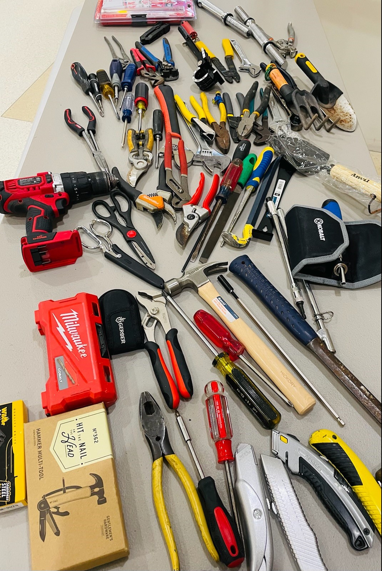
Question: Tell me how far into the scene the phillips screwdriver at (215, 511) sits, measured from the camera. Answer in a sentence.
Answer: The distance from the camera to the phillips screwdriver at (215, 511) is 566 mm.

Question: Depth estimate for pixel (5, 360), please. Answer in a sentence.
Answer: Pixel (5, 360) has a depth from the camera of 700 mm.

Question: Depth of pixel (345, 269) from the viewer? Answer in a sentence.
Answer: The estimated depth of pixel (345, 269) from the camera is 735 mm.

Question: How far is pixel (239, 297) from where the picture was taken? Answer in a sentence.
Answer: Pixel (239, 297) sits 755 mm from the camera.

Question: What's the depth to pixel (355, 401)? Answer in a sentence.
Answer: Pixel (355, 401) sits 656 mm from the camera.

